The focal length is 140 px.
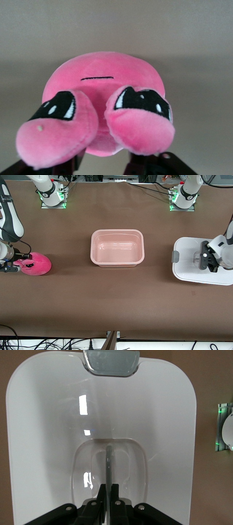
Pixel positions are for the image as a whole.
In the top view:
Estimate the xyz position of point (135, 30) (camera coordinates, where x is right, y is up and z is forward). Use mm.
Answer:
(32, 102, 249)

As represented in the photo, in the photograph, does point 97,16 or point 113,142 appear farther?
point 97,16

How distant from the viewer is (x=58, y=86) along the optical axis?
6.84 inches

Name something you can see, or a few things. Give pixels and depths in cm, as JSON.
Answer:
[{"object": "toy", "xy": [105, 84], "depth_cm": 16.5}]

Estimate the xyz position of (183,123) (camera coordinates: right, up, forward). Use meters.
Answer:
(0.148, -0.080, 0.315)

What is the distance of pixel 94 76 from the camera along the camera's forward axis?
16.6 cm

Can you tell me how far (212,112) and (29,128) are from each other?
1.121 feet

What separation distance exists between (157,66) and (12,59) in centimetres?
27.6

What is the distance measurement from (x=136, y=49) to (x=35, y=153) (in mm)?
221

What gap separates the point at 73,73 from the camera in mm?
167

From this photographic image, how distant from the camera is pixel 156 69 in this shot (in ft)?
0.895

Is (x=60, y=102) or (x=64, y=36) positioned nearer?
(x=60, y=102)

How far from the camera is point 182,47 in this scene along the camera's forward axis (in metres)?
0.259

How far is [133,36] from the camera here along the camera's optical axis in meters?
0.253

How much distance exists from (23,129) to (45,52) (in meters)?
0.192

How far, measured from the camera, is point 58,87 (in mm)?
175

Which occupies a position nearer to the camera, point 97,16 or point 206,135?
point 97,16

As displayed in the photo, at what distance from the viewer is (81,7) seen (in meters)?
0.236
